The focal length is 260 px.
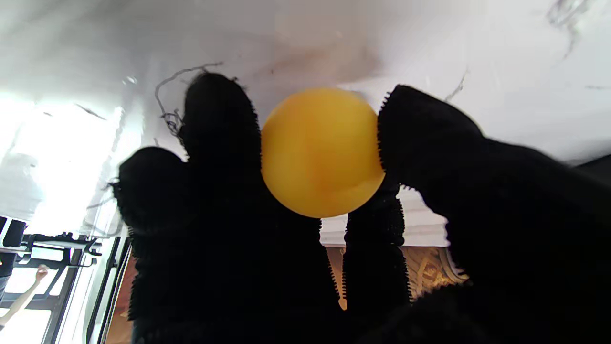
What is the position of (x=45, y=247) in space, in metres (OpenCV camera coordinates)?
(-2.499, 0.733, 2.481)

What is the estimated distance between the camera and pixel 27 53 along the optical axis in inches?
3.51

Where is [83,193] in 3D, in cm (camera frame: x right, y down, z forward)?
(-20.0, 2.0, 23.4)

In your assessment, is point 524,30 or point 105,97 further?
point 105,97

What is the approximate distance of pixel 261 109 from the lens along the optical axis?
0.116 metres

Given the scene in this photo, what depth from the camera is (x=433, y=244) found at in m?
0.471

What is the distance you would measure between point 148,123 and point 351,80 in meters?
0.100

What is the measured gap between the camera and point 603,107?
0.351ft

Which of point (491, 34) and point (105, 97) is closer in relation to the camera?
point (491, 34)

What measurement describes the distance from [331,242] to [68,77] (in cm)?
43.8

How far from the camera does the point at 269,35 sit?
81 millimetres

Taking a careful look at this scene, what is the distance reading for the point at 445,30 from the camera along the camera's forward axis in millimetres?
78

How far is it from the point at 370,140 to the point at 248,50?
51 mm

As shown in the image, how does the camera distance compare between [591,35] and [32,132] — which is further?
[32,132]

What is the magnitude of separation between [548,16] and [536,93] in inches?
1.52

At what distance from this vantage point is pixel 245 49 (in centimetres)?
8.6

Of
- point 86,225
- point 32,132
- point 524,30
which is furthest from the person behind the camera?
point 86,225

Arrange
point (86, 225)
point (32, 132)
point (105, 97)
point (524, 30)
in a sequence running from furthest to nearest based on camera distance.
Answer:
point (86, 225)
point (32, 132)
point (105, 97)
point (524, 30)

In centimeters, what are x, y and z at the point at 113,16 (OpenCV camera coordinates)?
(-5.6, -4.6, 7.6)

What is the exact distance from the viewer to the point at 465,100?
0.106 meters

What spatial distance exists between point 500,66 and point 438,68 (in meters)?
0.020

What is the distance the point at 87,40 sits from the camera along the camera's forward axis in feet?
0.275
